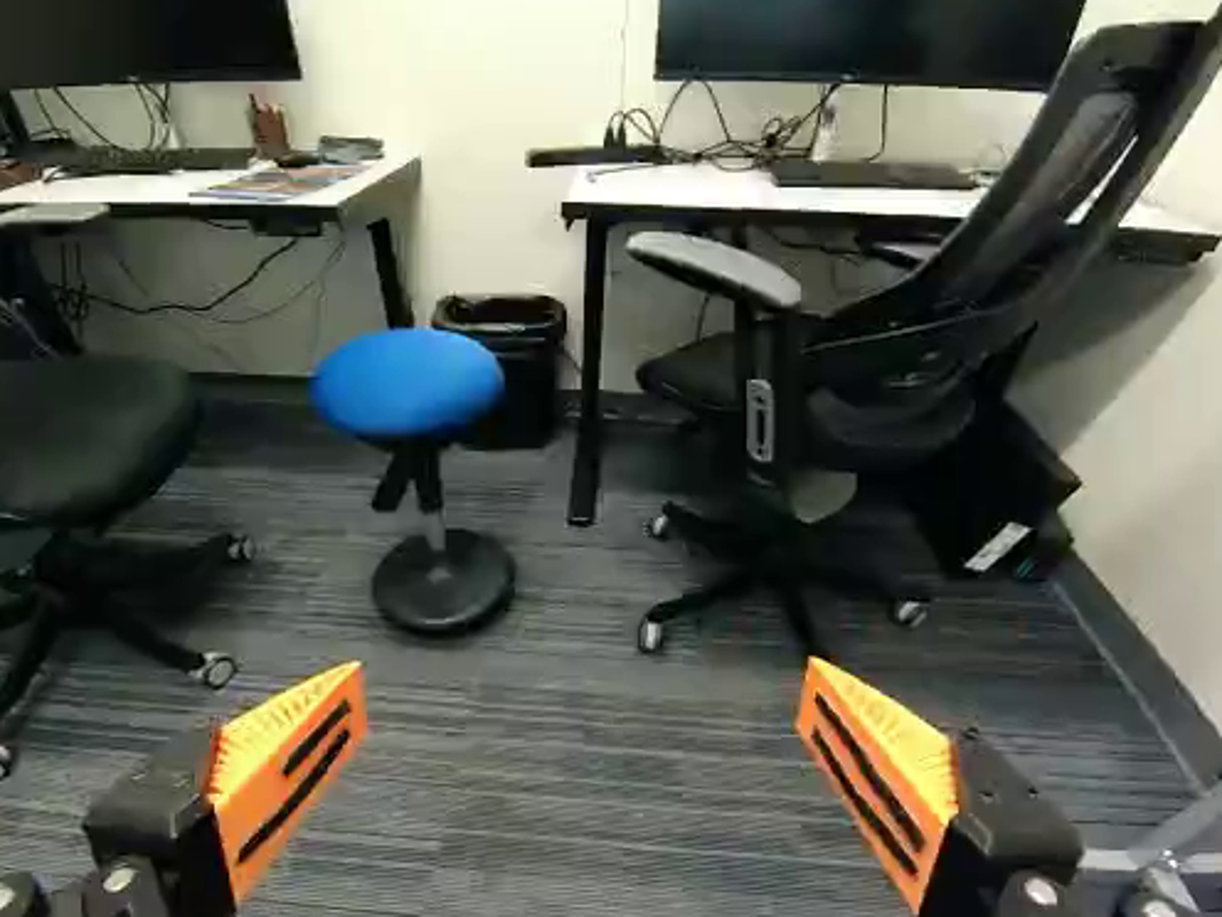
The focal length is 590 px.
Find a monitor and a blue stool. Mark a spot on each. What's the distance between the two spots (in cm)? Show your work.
Monitor: pixel (907, 6), depth ~ 114.9 cm
Blue stool: pixel (405, 388), depth ~ 92.8 cm
Difference in the image plane ~ 125.2 cm
Depth difference = 114.9 - 92.8 = 22.1 cm
Distance = sqrt(difference in the image plane**2 + depth difference**2) = sqrt(125.2**2 + 22.1**2) = 127.1 cm
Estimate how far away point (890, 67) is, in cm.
121.6
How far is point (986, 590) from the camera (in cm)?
141.1
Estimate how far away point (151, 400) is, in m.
0.988
